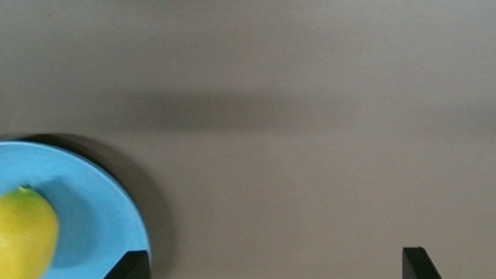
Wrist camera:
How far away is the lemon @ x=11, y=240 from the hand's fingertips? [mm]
278
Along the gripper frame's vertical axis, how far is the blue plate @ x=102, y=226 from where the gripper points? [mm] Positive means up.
-81
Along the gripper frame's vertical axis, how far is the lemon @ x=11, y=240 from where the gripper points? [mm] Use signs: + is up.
-70
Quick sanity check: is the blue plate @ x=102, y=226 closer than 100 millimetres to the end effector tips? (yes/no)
no
